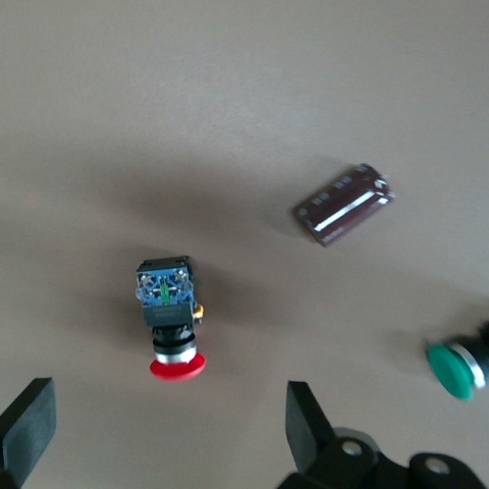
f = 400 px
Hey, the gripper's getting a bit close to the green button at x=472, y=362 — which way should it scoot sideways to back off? Left
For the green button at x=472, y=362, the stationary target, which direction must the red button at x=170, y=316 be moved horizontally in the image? Right
